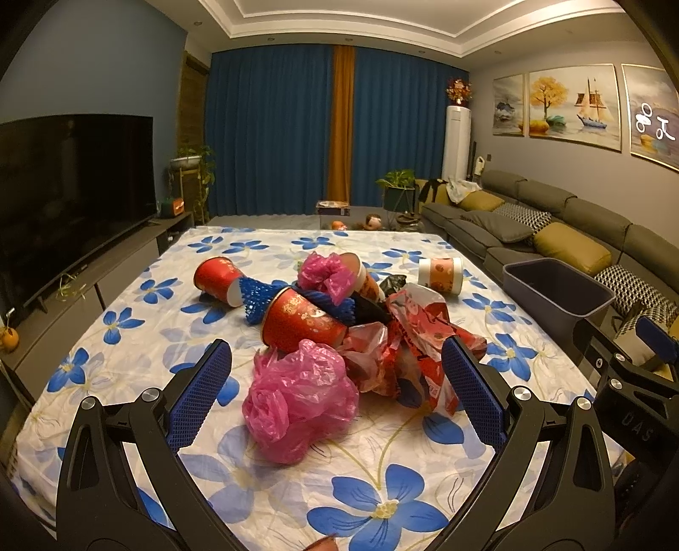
Q: Find the distance between pixel x=185, y=413 and the camera. Measure in cm. Roughly is fine.
A: About 6 cm
Q: Camera distance of the red cup at x=297, y=322 in cm? Roughly is fine.
A: About 27 cm
Q: pixel x=133, y=340 further from lens than the crumpled pink bag at x=299, y=403
Yes or no?
A: Yes
Q: Camera-to-table at x=127, y=339 range in cm? Roughly is fine.
A: About 28 cm
Q: Is pixel x=455, y=93 less than 200 cm away from where the picture was taken? Yes or no?
A: No
Q: For my depth test, please say which of pixel x=411, y=89 and pixel x=506, y=346 is the farther object.
A: Pixel x=411, y=89
Q: distance from the red cup at x=297, y=322 to the crumpled pink bag at x=299, y=403 in cm? Roughly is fine.
A: About 11 cm
Q: How far do you reckon pixel x=133, y=340 is from pixel x=185, y=413 in cm? Roughly is fine.
A: About 33 cm
